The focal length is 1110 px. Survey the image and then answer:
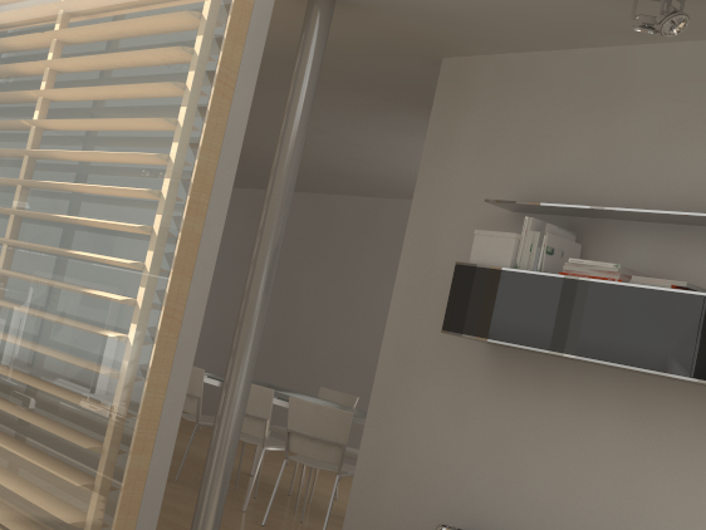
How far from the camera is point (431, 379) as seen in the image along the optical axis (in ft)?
17.0

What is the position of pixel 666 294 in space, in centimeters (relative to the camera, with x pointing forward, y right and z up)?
(402, 112, -11)

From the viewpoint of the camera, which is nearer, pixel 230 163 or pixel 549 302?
pixel 549 302

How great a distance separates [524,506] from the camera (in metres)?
4.65

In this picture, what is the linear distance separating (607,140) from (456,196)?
837 millimetres

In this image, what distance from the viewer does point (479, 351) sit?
4993 mm

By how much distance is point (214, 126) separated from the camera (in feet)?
15.2

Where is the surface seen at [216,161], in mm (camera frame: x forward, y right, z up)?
(4648, -572, 434)

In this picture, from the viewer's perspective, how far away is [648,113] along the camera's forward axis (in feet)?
15.1

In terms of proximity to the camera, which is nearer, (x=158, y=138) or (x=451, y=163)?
(x=158, y=138)

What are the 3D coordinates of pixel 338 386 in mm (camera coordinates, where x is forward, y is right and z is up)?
(11238, -148, -1221)

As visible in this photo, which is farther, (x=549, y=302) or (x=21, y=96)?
(x=549, y=302)

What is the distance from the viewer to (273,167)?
486cm

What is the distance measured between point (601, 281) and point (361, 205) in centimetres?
739

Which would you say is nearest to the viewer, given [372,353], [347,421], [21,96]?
[21,96]

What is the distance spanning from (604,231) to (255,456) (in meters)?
4.94

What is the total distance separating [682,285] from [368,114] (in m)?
3.63

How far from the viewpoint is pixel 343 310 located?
11.4 meters

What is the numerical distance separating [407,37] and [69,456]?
2.49 metres

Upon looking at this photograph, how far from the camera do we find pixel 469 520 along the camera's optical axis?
4.84 metres

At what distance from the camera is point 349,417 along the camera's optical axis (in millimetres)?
6734

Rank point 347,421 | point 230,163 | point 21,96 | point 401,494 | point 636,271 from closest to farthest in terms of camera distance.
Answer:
point 21,96 → point 636,271 → point 230,163 → point 401,494 → point 347,421

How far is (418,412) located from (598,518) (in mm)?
1075
